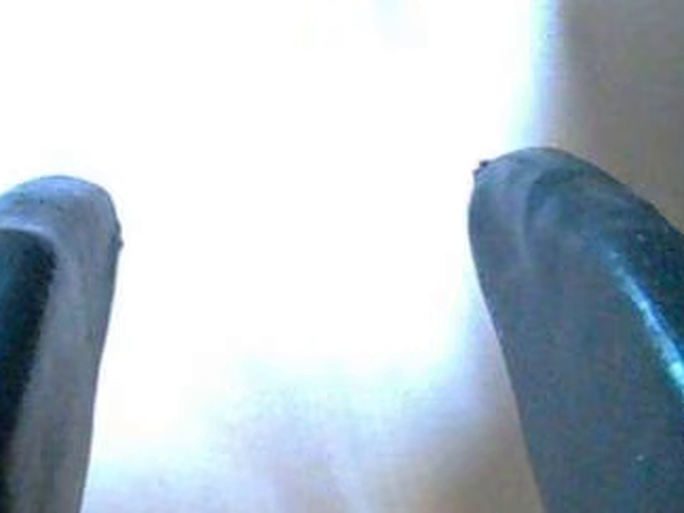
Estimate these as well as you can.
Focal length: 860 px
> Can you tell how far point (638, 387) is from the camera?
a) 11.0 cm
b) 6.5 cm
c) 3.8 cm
b) 6.5 cm
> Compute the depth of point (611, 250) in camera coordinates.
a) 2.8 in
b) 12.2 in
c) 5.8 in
a) 2.8 in
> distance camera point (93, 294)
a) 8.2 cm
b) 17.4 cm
a) 8.2 cm
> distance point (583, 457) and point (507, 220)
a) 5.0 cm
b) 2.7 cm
b) 2.7 cm
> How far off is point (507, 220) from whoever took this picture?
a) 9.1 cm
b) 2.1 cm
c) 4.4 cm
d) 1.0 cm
a) 9.1 cm
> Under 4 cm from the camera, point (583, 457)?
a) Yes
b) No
b) No
